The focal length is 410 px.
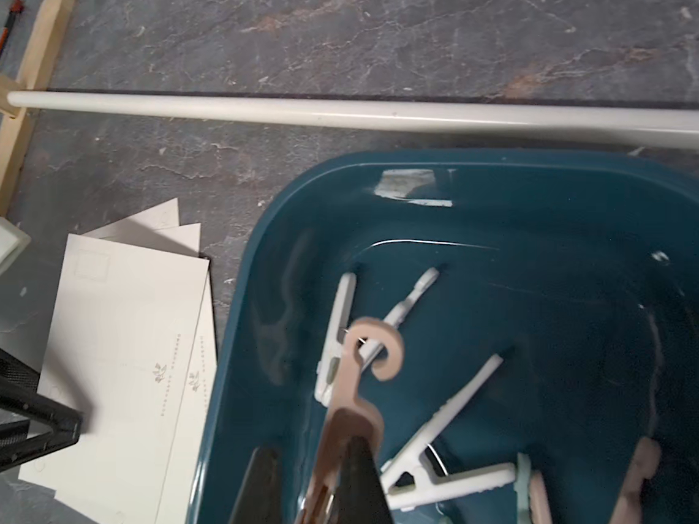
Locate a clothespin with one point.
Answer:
(350,397)

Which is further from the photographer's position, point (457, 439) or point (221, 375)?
point (457, 439)

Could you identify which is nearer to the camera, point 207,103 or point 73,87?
point 207,103

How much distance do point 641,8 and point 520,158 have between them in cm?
12.3

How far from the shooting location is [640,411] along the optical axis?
17.0cm

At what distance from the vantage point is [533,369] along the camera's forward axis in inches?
7.20

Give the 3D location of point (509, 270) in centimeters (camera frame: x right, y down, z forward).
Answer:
(6.9, 0.3, 19.2)

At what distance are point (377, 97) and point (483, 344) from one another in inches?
5.35

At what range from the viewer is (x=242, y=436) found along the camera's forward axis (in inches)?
6.74

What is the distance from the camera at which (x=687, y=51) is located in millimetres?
189

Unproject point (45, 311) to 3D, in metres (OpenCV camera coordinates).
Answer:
(-0.239, 0.036, 0.299)

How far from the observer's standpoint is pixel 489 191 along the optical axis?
6.24 inches

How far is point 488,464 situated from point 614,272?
8.9 cm

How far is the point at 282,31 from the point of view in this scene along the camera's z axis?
26.5 centimetres

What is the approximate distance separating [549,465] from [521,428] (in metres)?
0.015

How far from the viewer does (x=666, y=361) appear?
0.550ft

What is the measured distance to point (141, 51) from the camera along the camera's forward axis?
31.2cm
